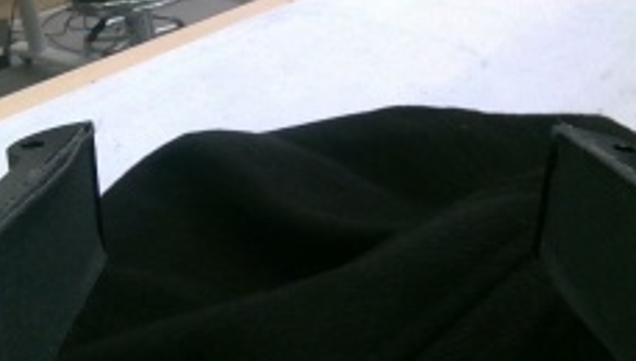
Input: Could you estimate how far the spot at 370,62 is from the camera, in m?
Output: 0.427
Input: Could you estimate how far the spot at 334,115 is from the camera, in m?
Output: 0.368
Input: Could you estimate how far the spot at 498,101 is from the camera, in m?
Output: 0.374
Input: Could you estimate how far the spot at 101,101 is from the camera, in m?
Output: 0.392
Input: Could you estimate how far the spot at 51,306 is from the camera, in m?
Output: 0.081
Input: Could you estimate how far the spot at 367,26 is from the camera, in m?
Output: 0.483
